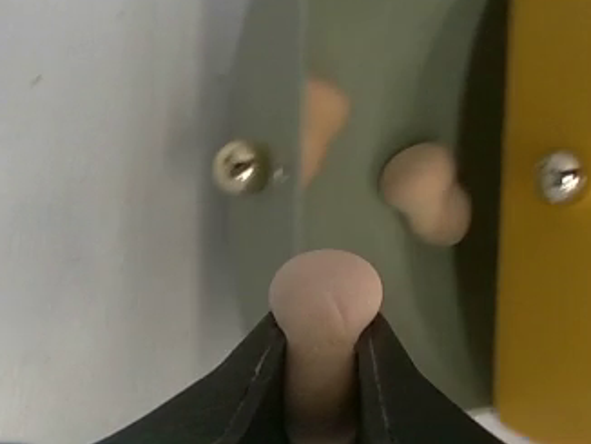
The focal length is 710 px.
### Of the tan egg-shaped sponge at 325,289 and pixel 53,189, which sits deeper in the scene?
pixel 53,189

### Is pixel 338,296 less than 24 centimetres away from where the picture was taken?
Yes

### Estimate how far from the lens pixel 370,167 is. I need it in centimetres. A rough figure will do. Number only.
37

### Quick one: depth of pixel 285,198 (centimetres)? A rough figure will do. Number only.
27

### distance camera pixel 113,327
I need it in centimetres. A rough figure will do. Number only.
33

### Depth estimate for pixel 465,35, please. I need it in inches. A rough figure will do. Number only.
14

